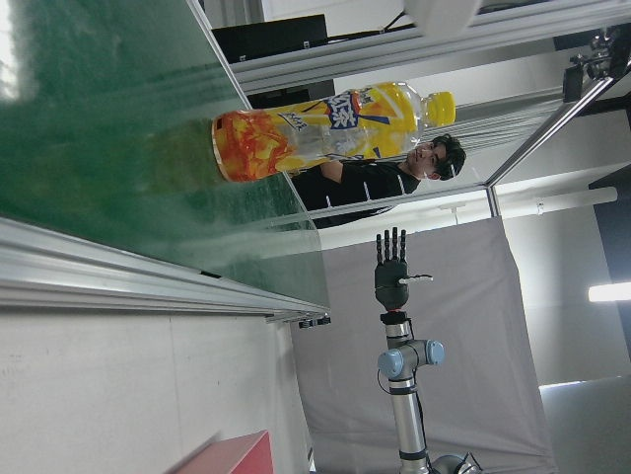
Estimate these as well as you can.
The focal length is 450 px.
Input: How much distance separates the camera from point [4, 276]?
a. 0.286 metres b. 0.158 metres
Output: b
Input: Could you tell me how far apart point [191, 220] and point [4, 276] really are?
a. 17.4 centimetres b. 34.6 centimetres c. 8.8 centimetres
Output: a
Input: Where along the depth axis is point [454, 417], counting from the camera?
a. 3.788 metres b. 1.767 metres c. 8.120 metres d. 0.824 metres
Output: b
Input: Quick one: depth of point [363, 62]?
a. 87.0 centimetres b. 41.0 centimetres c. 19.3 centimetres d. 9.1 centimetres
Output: a
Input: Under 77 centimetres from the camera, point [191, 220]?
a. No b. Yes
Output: b
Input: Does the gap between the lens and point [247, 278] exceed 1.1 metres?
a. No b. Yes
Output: a
